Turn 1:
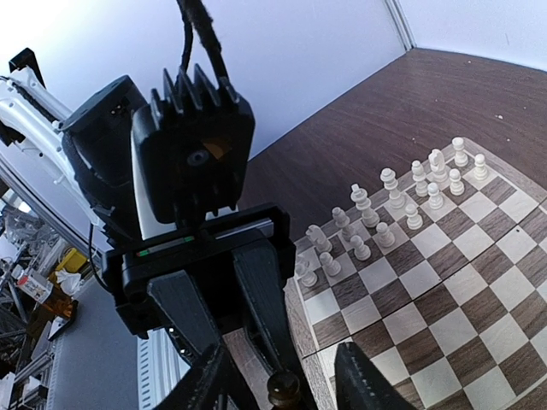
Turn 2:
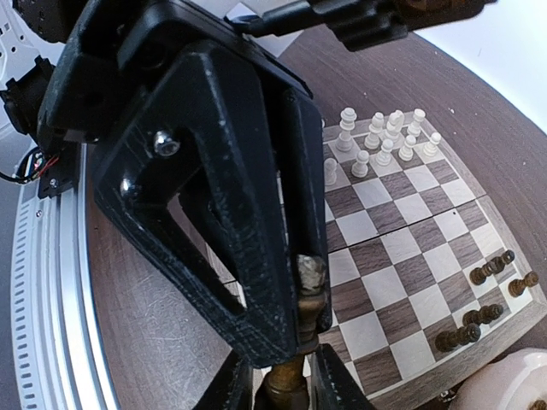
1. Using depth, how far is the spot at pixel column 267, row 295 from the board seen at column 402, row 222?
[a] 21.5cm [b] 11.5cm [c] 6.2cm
a
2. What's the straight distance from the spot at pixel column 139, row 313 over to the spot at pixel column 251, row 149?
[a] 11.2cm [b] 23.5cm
b
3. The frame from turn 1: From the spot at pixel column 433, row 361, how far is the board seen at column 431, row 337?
1.9cm.
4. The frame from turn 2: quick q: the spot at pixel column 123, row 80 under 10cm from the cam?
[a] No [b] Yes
b
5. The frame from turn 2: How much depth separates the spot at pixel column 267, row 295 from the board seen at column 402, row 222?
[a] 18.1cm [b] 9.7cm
a
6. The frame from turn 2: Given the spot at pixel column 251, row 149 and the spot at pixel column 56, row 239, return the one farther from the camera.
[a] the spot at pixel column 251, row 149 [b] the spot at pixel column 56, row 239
b
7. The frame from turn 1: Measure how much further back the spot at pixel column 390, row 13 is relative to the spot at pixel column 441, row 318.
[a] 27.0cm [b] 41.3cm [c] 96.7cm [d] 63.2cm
b
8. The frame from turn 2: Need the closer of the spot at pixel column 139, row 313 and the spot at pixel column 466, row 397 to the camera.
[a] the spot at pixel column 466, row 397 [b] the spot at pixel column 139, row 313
a
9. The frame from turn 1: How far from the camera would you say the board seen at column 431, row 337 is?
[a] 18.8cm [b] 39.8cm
a
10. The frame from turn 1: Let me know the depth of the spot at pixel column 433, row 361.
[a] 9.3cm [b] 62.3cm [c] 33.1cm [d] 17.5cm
d
